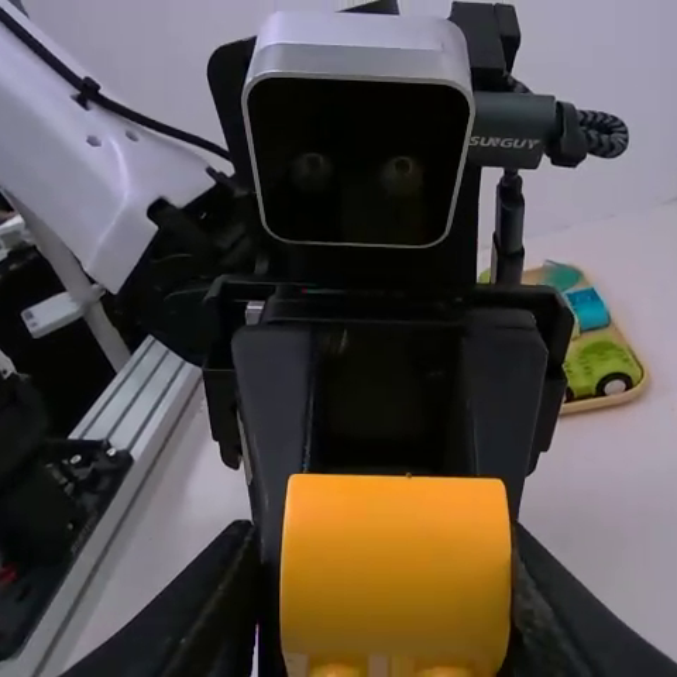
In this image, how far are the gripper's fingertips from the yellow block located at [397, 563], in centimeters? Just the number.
2.0
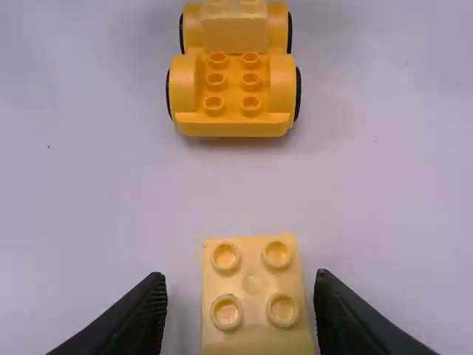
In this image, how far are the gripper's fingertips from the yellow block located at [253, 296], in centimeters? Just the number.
1.0
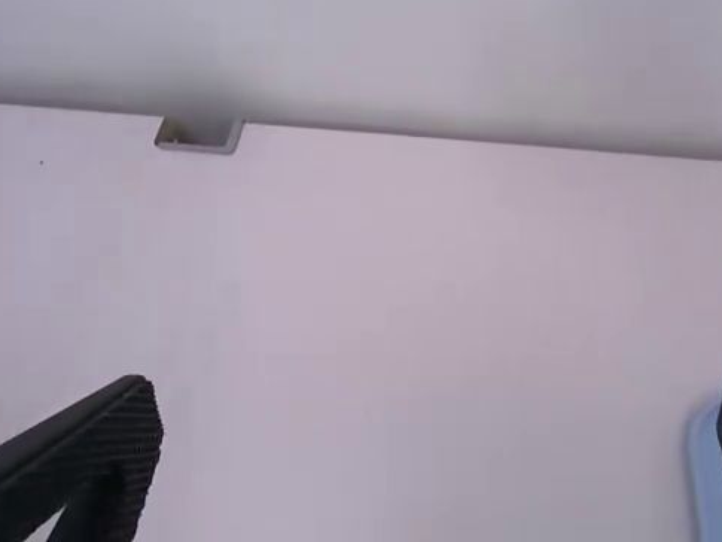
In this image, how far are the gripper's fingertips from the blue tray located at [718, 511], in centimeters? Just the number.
30.2
